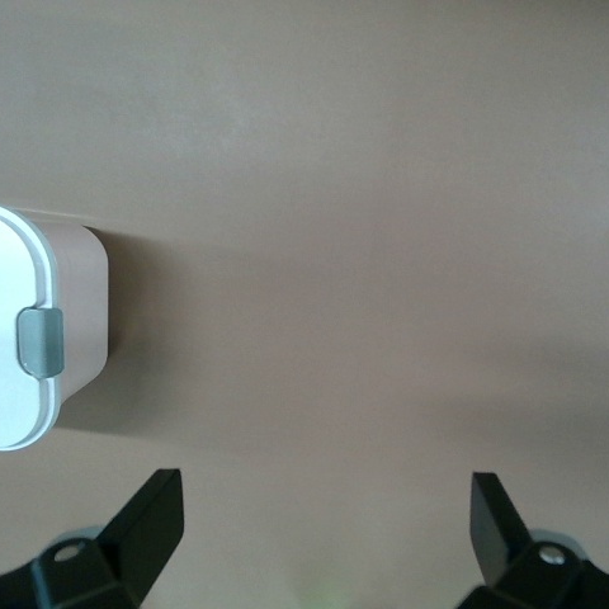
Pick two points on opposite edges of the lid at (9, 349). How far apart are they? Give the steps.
Real span ≈ 22.7 cm
Edge pixels: (9, 209), (9, 449)
Span in the image = 449 - 209 = 240 px
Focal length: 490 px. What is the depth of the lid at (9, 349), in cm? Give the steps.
Depth = focal length * real span / span in the image = 490 * 22.7 / 240 = 46.3 cm
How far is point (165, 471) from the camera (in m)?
0.17
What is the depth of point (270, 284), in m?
0.58
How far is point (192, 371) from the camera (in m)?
0.60
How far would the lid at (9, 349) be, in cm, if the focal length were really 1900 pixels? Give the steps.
Depth = focal length * real span / span in the image = 1900 * 22.7 / 240 = 179.7 cm
